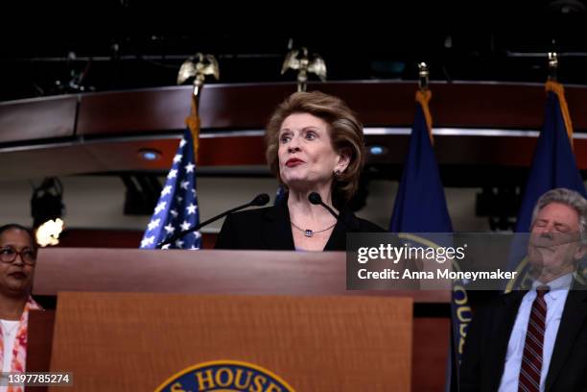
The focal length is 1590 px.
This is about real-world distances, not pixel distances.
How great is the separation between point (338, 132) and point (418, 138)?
8.58 ft

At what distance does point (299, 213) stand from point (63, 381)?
6.37ft

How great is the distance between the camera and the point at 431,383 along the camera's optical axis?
8.00 ft

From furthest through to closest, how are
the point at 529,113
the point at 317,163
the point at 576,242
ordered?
the point at 529,113 > the point at 576,242 > the point at 317,163

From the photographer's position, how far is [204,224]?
11.0ft

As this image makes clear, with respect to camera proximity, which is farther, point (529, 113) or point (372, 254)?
point (529, 113)

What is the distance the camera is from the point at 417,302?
7.97ft

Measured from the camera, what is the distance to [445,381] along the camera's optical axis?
2.48 meters

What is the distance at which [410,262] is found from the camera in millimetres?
2654

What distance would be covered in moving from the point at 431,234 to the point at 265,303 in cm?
433

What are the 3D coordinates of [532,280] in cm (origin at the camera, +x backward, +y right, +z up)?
(-505, 76, -27)

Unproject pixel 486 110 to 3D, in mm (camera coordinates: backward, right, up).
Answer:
(-7691, 938, 412)

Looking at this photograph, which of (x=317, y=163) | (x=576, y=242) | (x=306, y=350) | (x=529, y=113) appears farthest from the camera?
(x=529, y=113)

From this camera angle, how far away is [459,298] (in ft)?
19.9

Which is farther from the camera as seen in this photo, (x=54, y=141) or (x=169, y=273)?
(x=54, y=141)

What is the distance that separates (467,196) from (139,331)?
993 centimetres

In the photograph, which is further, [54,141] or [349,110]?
[54,141]

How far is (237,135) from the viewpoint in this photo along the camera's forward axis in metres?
8.04

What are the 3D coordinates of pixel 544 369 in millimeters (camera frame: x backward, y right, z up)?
(-4227, 669, -462)

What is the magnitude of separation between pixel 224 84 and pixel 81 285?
5667mm

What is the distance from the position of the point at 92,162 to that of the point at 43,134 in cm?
69

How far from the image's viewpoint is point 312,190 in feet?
14.2

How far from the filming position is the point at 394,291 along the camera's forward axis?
7.95 ft
